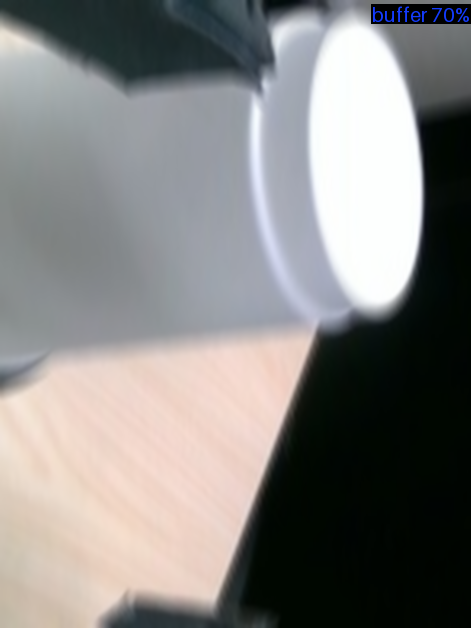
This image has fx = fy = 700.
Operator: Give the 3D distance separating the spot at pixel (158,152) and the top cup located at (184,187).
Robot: roughly 0.008 m
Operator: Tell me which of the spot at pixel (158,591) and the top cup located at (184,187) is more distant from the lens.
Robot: the spot at pixel (158,591)
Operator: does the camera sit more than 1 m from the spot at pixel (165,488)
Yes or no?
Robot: no
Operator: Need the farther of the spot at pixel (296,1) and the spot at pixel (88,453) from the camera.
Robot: the spot at pixel (296,1)
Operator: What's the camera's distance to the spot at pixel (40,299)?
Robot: roughly 0.155 m
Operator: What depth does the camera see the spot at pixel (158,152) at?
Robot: roughly 0.128 m
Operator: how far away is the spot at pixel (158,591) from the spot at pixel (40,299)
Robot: roughly 0.356 m
